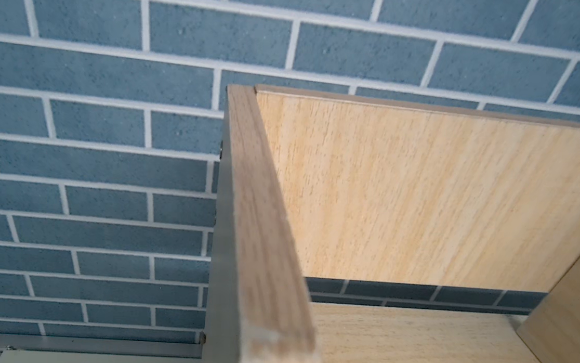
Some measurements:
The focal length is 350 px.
Operator: Could you estimate how far the spot at pixel (13, 279) is from the camera?
Robot: The spot at pixel (13, 279) sits about 37.8 centimeters away.
Operator: Distance between the spot at pixel (76, 158) and the spot at pixel (532, 25) please
Robot: The distance is about 42.3 centimeters.
Operator: Check if the spot at pixel (553, 216) is closer to camera than the spot at pixel (76, 158). Reply YES or NO.
Robot: YES
Operator: depth of the spot at pixel (346, 345)
Robot: That's 20.1 centimeters.
Operator: Checking: how far is the spot at pixel (87, 244) from my camera right now?
Robot: Depth: 37.2 centimeters.
Operator: what depth is the spot at pixel (532, 25) at
Robot: Estimated at 34.3 centimeters.
Operator: Depth estimate for the spot at pixel (150, 49), please.
Robot: Somewhere near 29.8 centimeters.
Operator: If you stretched a string from the spot at pixel (553, 216) straight to the spot at pixel (87, 244), how long would it be?
Robot: My estimate is 41.1 centimeters.
